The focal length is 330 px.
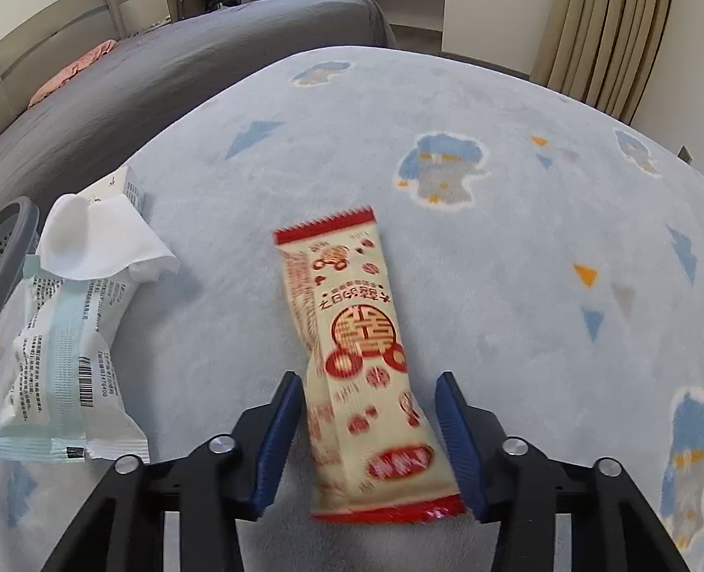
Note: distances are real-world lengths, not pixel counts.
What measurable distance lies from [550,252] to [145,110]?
1.930ft

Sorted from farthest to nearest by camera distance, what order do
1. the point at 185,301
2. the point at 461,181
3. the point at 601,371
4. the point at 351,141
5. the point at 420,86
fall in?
the point at 420,86 > the point at 351,141 > the point at 461,181 > the point at 185,301 > the point at 601,371

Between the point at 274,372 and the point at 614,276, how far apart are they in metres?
0.18

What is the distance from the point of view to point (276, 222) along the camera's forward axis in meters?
0.17

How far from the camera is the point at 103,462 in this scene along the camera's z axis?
0.10 m

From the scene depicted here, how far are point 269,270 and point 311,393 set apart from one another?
0.235ft

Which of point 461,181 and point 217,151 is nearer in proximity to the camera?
point 461,181

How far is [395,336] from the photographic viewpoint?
11.0cm

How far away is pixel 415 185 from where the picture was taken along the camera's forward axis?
0.18m

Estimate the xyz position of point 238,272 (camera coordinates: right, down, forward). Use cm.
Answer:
(-5.6, -0.7, 15.7)

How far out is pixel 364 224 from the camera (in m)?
0.15

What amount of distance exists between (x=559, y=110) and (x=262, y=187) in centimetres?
29.8

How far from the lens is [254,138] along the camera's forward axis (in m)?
0.23

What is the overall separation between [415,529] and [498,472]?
0.156 feet

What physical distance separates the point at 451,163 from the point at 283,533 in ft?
0.71

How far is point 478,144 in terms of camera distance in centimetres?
21.1

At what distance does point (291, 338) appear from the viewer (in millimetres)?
136

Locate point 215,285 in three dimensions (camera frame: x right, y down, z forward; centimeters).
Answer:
(-6.7, -0.1, 15.4)

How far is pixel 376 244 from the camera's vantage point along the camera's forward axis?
0.14 metres

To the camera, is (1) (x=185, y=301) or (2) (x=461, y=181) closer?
(1) (x=185, y=301)

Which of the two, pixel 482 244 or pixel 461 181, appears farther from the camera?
pixel 461 181

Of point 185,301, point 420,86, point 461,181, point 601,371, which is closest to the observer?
point 601,371

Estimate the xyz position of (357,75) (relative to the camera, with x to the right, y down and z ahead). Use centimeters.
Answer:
(0.3, -22.0, 29.5)
